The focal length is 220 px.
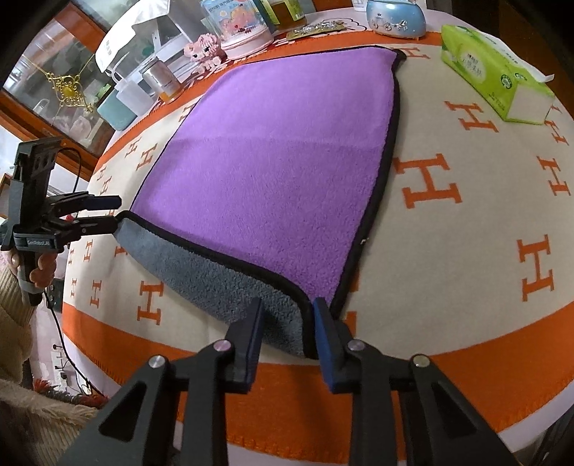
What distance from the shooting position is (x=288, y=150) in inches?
6.84

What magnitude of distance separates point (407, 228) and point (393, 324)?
0.204ft

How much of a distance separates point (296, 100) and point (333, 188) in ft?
0.398

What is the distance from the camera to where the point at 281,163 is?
0.171 meters

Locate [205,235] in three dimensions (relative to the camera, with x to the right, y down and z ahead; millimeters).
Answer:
(-69, -9, 176)

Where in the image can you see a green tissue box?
[492, 72]

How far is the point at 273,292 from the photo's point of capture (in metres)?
0.127

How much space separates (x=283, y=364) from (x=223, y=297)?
60 millimetres

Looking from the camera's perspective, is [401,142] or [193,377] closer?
[193,377]

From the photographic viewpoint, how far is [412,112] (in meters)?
0.150

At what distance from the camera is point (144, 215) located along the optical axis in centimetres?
22.4

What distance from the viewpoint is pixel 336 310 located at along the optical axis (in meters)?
0.126

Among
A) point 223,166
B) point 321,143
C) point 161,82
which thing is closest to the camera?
point 321,143

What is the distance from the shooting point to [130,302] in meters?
0.201

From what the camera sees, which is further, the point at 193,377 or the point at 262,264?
the point at 262,264

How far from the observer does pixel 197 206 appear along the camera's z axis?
191 mm

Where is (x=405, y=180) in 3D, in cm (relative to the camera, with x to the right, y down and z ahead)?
(8.5, -4.7, 13.7)

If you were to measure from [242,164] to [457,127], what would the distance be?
20.3 centimetres
